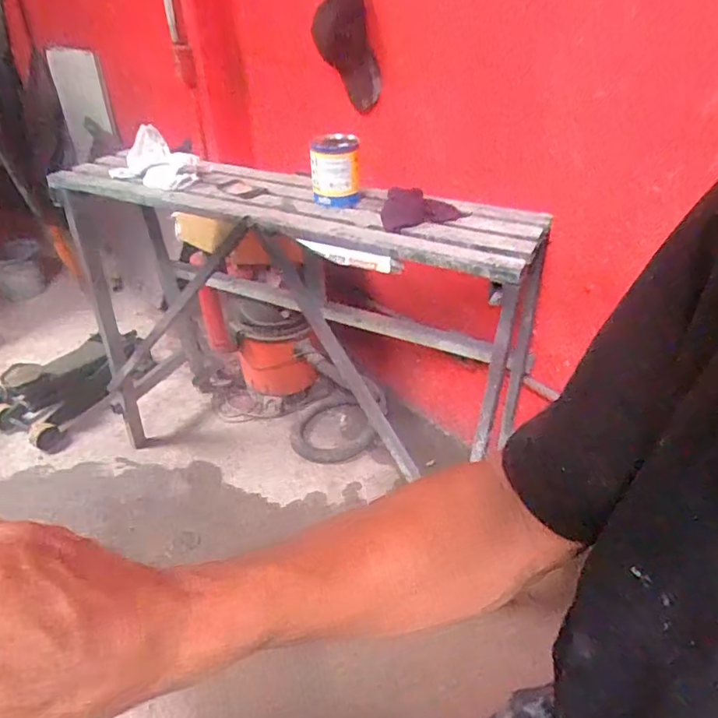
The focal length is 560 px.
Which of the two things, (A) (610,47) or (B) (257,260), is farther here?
(B) (257,260)

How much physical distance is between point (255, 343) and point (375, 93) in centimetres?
83.5

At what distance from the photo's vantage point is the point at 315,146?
113.0 cm

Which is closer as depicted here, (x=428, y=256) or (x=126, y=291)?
(x=428, y=256)

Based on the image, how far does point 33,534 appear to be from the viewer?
235mm

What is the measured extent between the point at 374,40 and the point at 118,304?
63.26 inches

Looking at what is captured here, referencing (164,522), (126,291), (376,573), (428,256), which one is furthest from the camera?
(126,291)

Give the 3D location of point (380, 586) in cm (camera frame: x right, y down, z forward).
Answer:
(1.2, 12.2, 30.0)

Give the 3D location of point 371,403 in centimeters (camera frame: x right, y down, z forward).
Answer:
(2.8, 9.8, 121.2)

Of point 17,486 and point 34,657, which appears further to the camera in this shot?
point 17,486

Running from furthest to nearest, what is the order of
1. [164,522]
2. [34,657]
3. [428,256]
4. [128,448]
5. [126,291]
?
[126,291]
[128,448]
[164,522]
[428,256]
[34,657]

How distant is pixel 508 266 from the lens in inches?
40.04

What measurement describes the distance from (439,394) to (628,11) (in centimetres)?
111.3

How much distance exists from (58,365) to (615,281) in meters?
1.702

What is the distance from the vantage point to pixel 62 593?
21.9 cm

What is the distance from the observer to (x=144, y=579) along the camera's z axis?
0.249m

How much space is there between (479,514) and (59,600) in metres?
0.221

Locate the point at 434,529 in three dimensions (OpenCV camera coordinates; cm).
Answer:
(4.4, 10.0, 32.6)

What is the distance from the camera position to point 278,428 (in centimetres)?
193.8

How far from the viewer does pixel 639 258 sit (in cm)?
117.0

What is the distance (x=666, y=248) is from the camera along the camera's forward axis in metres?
0.289

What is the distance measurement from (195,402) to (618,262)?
1480mm

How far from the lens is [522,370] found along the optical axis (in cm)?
143.2
